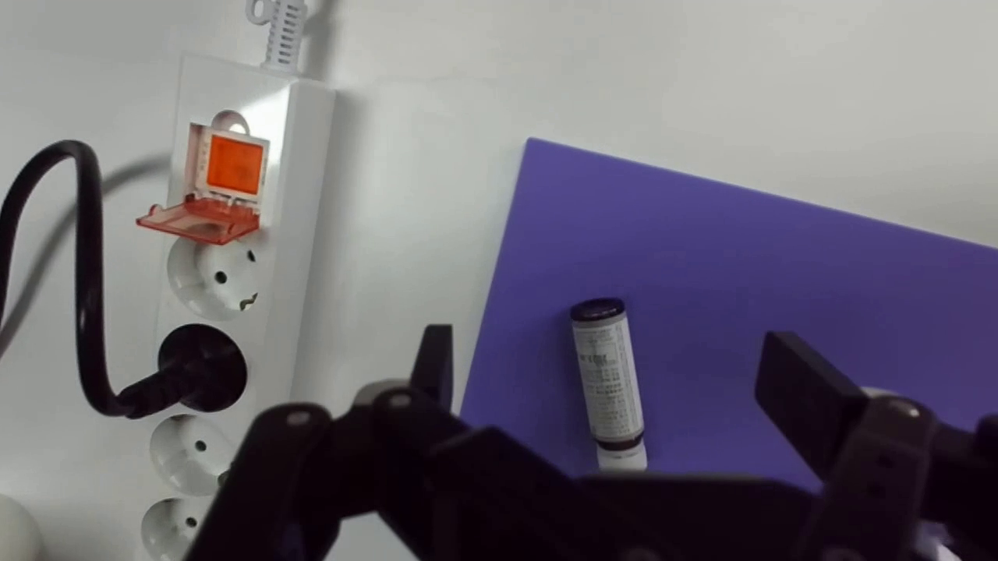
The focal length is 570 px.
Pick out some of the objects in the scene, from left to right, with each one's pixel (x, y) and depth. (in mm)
- black power plug: [218, 367]; 240 mm
- white power strip: [250, 288]; 248 mm
- white cylindrical tube: [604, 351]; 242 mm
- purple mat: [702, 269]; 253 mm

